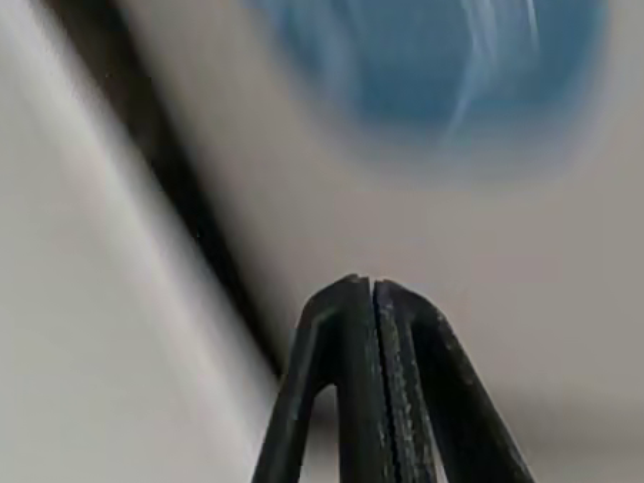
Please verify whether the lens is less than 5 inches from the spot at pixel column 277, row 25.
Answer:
No
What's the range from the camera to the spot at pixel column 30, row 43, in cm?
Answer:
25.6 centimeters
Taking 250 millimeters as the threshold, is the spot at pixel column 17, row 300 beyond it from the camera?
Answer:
Yes
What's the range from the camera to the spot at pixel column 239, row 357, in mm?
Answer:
309 millimeters
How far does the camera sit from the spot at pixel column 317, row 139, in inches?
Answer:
9.7 inches
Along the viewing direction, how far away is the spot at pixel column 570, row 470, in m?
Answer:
0.281 meters
